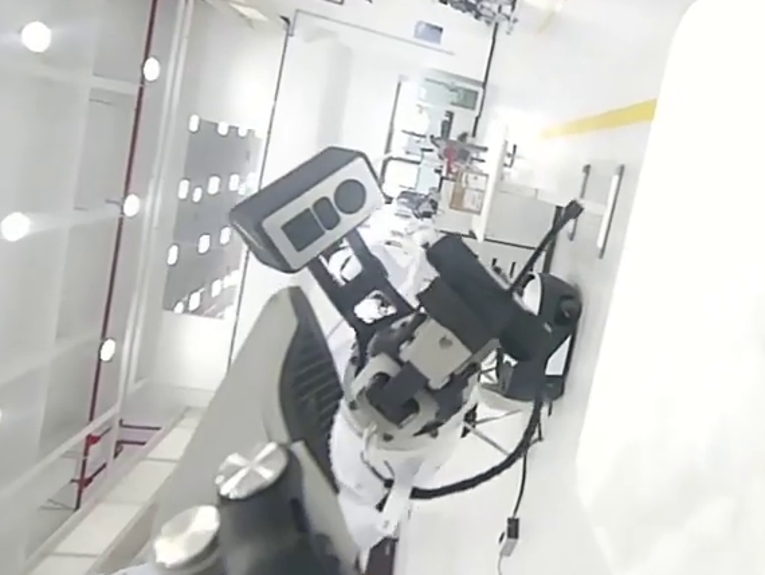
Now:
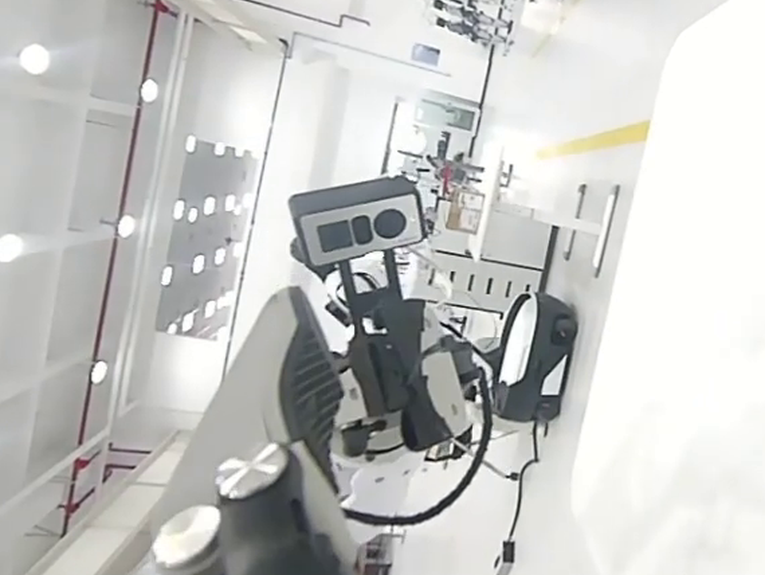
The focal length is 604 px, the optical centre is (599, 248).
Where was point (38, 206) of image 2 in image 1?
[43, 185]
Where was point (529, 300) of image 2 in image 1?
[533, 281]
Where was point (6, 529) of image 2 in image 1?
[20, 504]
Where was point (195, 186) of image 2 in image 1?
[199, 165]
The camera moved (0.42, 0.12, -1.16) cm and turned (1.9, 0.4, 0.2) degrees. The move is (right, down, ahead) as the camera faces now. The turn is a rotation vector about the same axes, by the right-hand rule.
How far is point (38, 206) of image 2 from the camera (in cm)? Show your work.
In image 1: (43, 185)
Lens distortion: small
Without the rotation = (43, 185) rotated by (-1.9, -0.4, -0.2) degrees = (37, 207)
Shift in x = 37 − 38 = -1 px, too small to triangulate
Depth by eye ≈ 511.0 cm
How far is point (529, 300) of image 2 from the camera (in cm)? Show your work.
In image 1: (533, 281)
Lens distortion: small
Without the rotation = (533, 281) rotated by (-1.9, -0.4, -0.2) degrees = (529, 301)
Shift in y = 301 − 300 = 1 px, too small to triangulate
Depth by eye ≈ 325.4 cm
